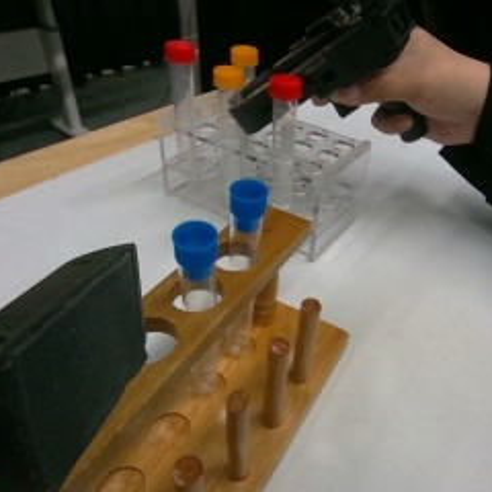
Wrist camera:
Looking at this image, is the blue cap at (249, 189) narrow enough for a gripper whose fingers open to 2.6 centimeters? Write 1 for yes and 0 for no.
1
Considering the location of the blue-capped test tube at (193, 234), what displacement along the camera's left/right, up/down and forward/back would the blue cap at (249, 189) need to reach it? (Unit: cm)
left by 1.7 / down by 2.0 / back by 2.7
